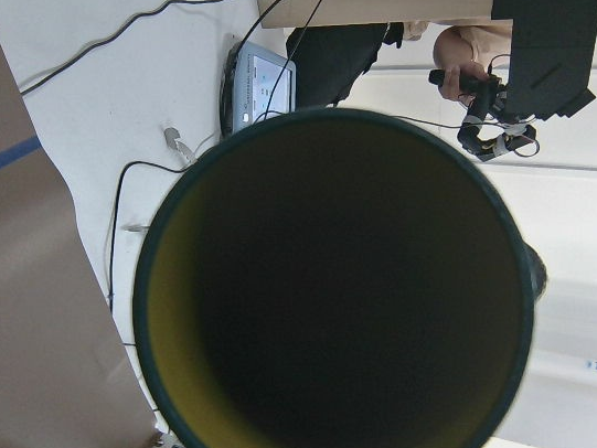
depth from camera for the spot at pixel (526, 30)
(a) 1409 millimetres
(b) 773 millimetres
b
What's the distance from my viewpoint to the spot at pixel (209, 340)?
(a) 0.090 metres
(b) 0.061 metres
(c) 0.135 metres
c
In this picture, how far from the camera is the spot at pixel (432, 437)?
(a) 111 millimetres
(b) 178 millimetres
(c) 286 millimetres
a
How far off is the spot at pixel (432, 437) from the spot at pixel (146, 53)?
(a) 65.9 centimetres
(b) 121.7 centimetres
a
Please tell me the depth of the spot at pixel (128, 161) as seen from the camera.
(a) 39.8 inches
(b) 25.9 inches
b
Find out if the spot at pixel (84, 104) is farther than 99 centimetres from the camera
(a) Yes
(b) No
b
